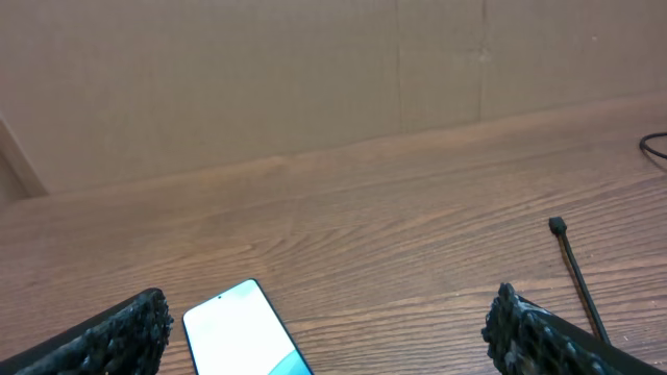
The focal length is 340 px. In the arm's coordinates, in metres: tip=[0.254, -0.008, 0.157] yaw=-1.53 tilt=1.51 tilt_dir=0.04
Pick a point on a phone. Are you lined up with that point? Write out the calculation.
Phone: at (240, 339)
Spot straight below the gripper: below the image
Offset right in the image ≈ -0.100 m
Offset up in the image ≈ 0.116 m
Image right, in the arm's axes = (cos(yaw), sin(yaw)) = (cos(-1.53), sin(-1.53)) = (0.041, -0.999)
Image up, in the arm's axes = (-sin(yaw), cos(yaw)) = (0.999, 0.041)
Move = offset right × image right + offset up × image up = -0.100 × (0.041, -0.999) + 0.116 × (0.999, 0.041) = (0.112, 0.105) m
Goal = tip + move = (0.254, -0.008) + (0.112, 0.105) = (0.366, 0.097) m
Distance to move = √(0.112² + 0.105²) = 0.154 m
Lined up (within 0.02 m)? 0.154 ≥ 0.02, so no
